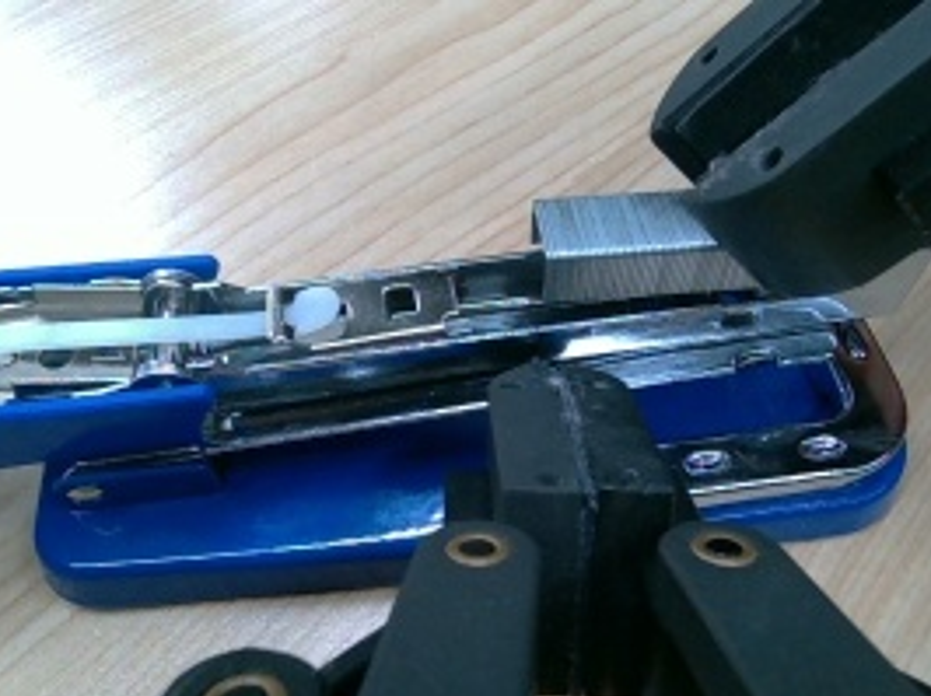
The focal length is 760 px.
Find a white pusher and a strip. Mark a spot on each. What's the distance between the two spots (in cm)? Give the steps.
White pusher: at (85, 330), depth ≈ 9.9 cm
Strip: at (617, 253), depth ≈ 9.7 cm
Gap across the image ≈ 7.0 cm
Depth gap = 9.9 − 9.7 = 0.2 cm
Distance = √(gap across the image² + depth gap²) = √(7.0² + 0.2²) = 7.0 cm
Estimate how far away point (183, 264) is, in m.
0.106
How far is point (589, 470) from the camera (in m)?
0.067
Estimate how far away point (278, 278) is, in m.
0.150
